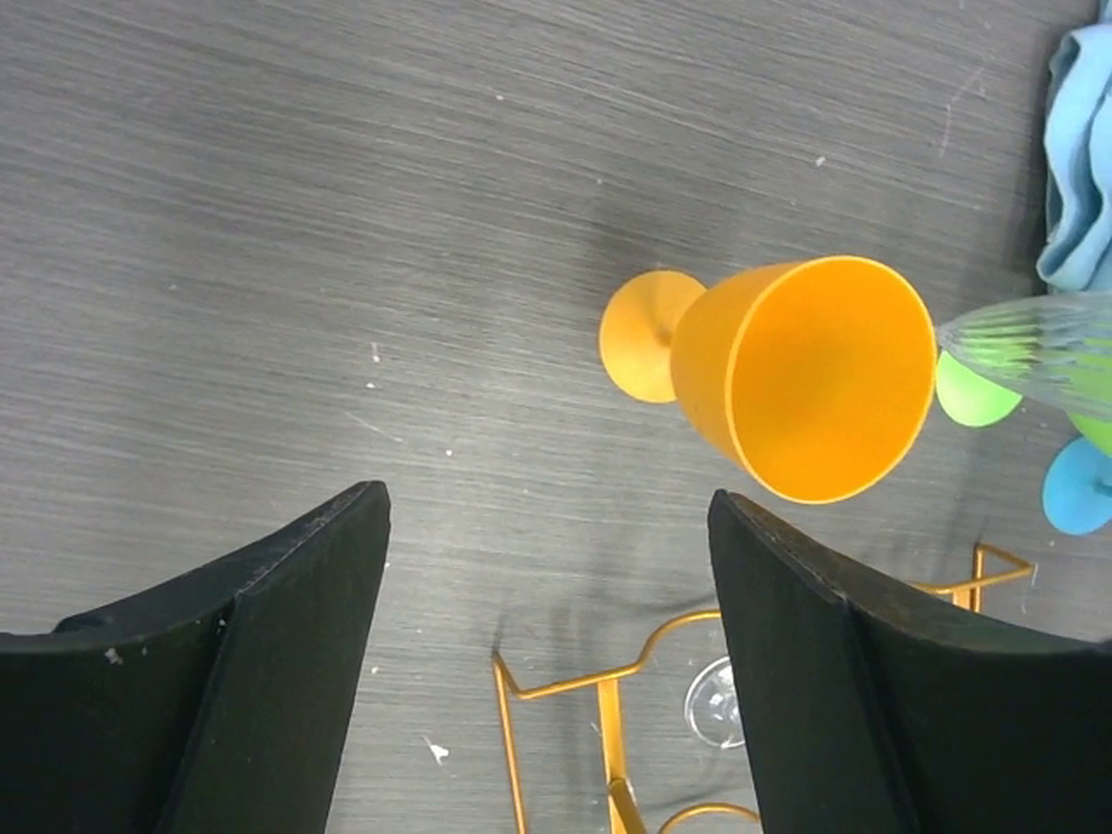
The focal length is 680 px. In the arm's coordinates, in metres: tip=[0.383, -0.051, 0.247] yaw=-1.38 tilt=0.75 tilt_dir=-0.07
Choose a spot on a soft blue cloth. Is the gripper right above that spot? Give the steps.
Soft blue cloth: at (1074, 261)
Going straight down, the gripper lands at: (455, 381)
Gap right in the image ≈ 0.365 m
Gap up in the image ≈ 0.070 m
Image right, in the arm's axes = (cos(yaw), sin(yaw)) = (cos(-1.38), sin(-1.38)) = (0.190, -0.982)
Image up, in the arm's axes = (-sin(yaw), cos(yaw)) = (0.982, 0.190)
Move = gap right × image right + gap up × image up = 0.365 × (0.190, -0.982) + 0.070 × (0.982, 0.190) = (0.138, -0.345) m
New position = tip + move = (0.383, -0.051) + (0.138, -0.345) = (0.521, -0.396) m
Distance to move = √(0.138² + (-0.345)²) = 0.372 m
Lined up (within 0.02 m)? 0.372 ≥ 0.02, so no
